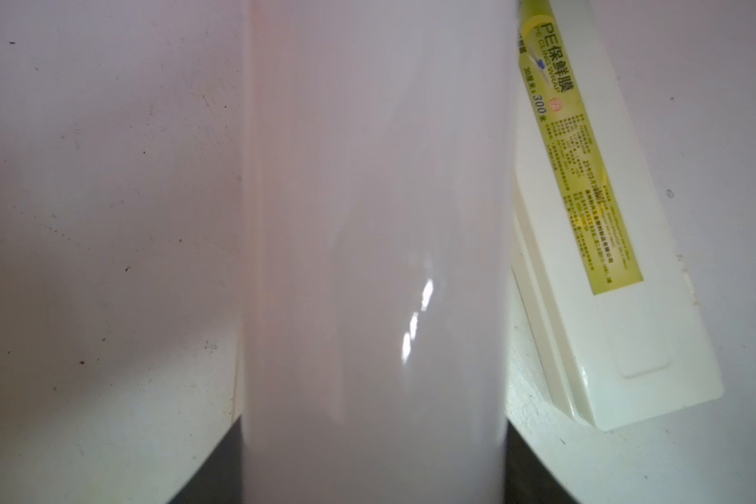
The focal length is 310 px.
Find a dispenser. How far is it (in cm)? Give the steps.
Pixel: (590, 192)
Edge pixels: (514, 222), (651, 179)
Size in pixels = sqrt((651 - 514)**2 + (222 - 179)**2) = 144 px
Real size ~ 8.0 cm
Distance from the camera = focal length * real size / size in pixels = 310 * 8.0 / 144 = 17.2 cm
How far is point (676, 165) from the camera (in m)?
0.23
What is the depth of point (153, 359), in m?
0.19
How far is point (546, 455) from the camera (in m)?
0.19
